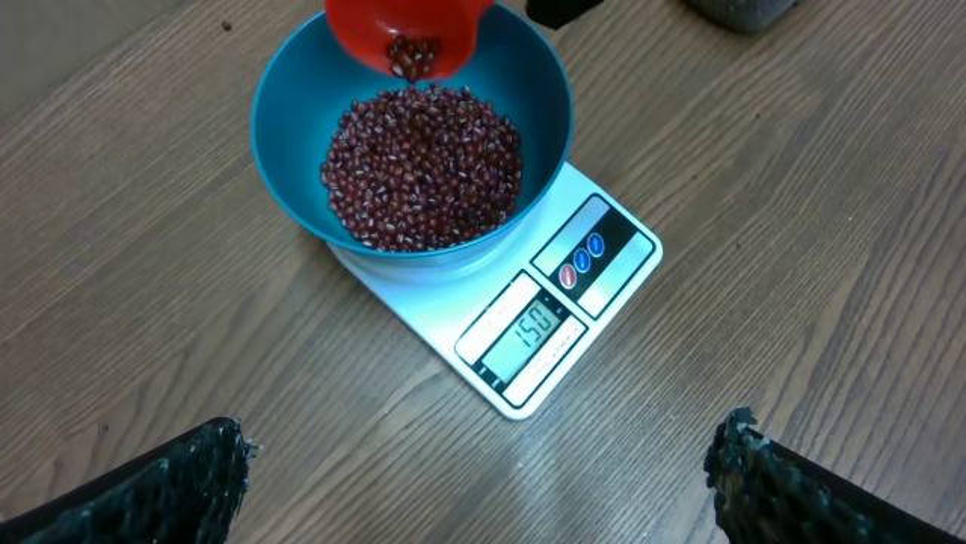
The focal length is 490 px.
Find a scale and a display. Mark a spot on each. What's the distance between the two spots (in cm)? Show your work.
Scale: at (510, 307), depth ≈ 30.4 cm
Display: at (535, 325), depth ≈ 30.3 cm
Difference across the image ≈ 1.8 cm
Depth difference = 30.4 - 30.3 = 0.1 cm
Total distance = sqrt(difference across the image^2 + depth difference^2) = sqrt(1.8^2 + 0.1^2) = 1.8 cm
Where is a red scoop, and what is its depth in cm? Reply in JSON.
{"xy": [367, 21], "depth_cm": 22.1}
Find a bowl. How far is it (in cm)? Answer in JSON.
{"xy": [313, 80], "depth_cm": 28.8}
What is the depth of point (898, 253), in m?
0.34
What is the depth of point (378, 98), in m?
0.32
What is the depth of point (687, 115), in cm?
37.2
